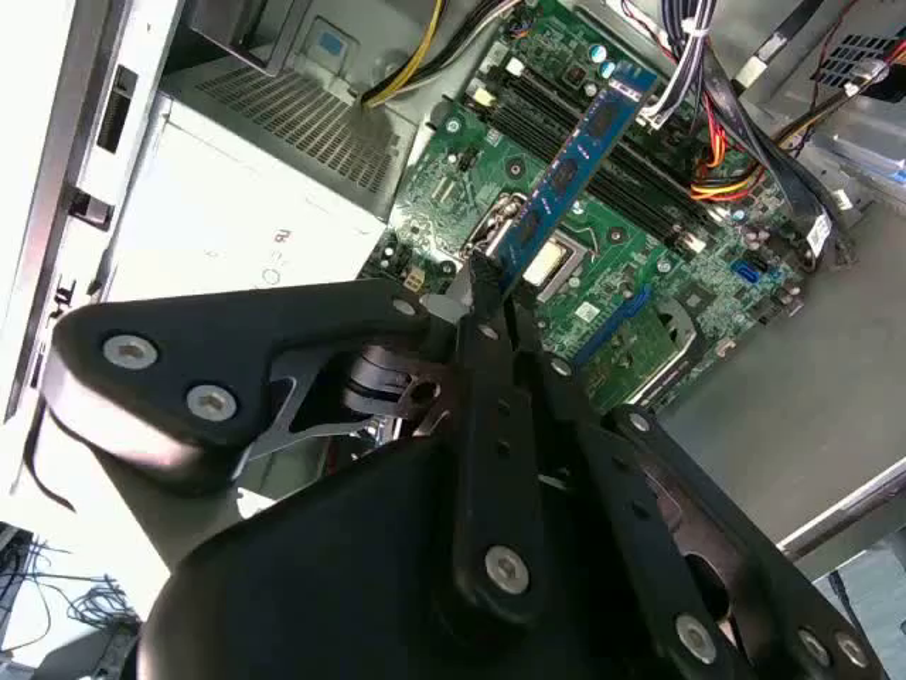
Compute the depth of the motherboard at (649, 282) in camera coordinates. I need it in centimeters. Digits only. -> 35.7
If you stretched a string from the motherboard at (649, 282) straight to the blue ram stick at (615, 106), how long would it be in centimeters? Digits only. -> 23.4
How big is the blue ram stick at (615, 106) along its longest side in centimeters? Digits only. -> 6.2
